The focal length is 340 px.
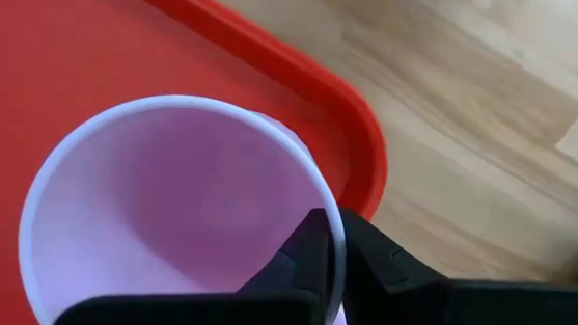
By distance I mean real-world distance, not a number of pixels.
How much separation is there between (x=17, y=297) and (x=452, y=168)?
357 millimetres

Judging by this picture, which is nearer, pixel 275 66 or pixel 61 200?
pixel 61 200

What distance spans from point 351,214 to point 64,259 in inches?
3.42

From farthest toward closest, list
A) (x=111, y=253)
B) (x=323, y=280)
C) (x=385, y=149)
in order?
1. (x=385, y=149)
2. (x=111, y=253)
3. (x=323, y=280)

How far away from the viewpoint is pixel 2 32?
23.5cm

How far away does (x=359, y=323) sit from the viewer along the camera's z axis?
0.073 meters

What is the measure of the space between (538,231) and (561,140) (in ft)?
0.227

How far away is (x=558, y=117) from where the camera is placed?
0.232m

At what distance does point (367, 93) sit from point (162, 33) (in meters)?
0.147

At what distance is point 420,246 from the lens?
25.4 cm

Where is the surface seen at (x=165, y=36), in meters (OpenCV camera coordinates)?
(-0.084, -0.086, 0.230)

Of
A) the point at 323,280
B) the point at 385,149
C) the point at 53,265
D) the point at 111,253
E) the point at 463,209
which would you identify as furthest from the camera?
the point at 463,209

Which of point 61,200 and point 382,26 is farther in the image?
point 382,26

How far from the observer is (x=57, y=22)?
23.2 cm

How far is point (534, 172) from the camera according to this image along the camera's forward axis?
239mm

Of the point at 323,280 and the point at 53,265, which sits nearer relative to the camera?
the point at 323,280

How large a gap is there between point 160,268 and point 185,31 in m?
0.164

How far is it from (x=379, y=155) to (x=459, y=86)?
7.7cm

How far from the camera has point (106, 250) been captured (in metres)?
0.116

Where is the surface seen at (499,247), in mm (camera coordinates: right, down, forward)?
(162, 65, 251)

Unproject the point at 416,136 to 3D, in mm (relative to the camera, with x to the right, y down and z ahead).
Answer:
(92, -19, 239)

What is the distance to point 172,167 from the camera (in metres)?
0.127

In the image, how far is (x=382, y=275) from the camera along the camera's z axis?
0.205 feet
